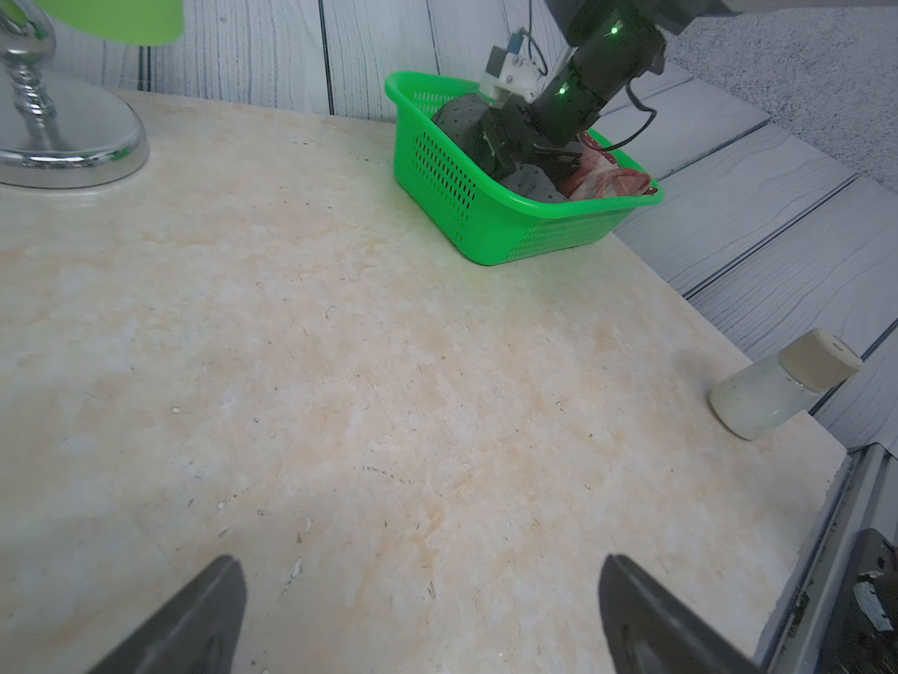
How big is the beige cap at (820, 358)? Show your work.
Physical size: about 5.2 cm
Opposite edges: (799, 380), (839, 340)
Size in pixels = sqrt((839 - 799)^2 + (380 - 340)^2) = 57 px
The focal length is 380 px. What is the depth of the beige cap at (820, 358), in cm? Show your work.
Distance from the camera = focal length * physical size / size in pixels = 380 * 5.2 / 57 = 34.7 cm
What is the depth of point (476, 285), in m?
0.41
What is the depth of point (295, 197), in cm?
39.5
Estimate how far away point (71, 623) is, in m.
0.16
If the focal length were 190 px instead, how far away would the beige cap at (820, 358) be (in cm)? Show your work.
Distance from the camera = focal length * physical size / size in pixels = 190 * 5.2 / 57 = 17.3 cm
